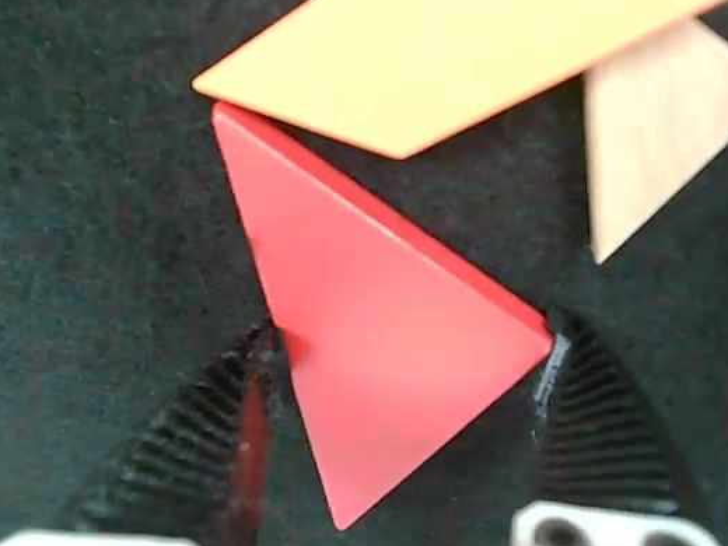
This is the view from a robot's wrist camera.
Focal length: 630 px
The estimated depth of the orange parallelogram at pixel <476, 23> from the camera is 83 millimeters.
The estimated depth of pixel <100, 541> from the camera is 77 millimeters.
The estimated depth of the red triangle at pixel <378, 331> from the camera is 115 millimeters.
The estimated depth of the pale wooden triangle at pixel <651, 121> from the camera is 91 millimeters.
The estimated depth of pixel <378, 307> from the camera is 113 millimeters.
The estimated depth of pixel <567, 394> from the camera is 100 millimeters.
